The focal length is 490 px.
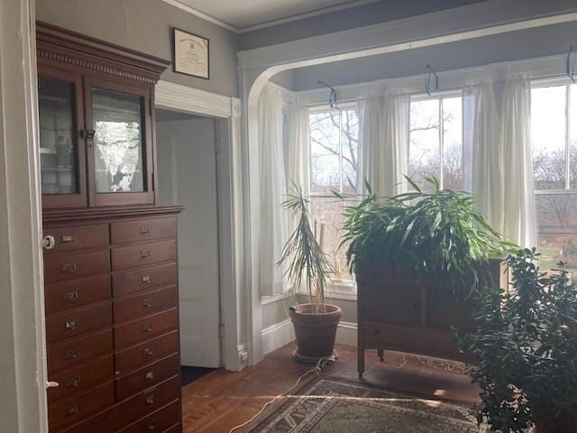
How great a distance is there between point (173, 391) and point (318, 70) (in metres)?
3.03

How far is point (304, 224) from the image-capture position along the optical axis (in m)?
3.93

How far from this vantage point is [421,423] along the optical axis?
2.88 meters

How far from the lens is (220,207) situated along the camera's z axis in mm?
3816

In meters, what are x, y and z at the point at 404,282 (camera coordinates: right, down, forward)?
(0.81, 0.46, 3.38)

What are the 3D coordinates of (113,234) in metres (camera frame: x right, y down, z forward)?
(-0.81, 0.09, 2.25)

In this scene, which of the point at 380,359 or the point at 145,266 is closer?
the point at 145,266

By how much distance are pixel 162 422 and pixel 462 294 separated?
1979 millimetres

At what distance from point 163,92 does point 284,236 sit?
1.66 meters

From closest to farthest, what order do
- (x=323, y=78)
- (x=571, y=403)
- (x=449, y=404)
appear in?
(x=571, y=403) → (x=449, y=404) → (x=323, y=78)

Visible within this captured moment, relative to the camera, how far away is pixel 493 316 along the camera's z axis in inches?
71.6

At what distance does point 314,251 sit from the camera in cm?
392

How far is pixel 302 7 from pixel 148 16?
106 cm

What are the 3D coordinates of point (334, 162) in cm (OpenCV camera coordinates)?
(42, -49, 445)

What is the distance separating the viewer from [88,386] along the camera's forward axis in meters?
2.14

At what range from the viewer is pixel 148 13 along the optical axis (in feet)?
9.94

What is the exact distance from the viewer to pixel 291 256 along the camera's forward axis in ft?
14.0

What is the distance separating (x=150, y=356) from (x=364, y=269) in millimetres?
1663

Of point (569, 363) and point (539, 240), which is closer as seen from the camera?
point (569, 363)

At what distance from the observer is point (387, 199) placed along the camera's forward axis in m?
3.83

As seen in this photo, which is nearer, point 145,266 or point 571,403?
point 571,403

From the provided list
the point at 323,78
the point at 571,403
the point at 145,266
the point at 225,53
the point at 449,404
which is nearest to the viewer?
the point at 571,403

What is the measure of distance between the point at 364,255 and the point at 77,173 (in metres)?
2.00
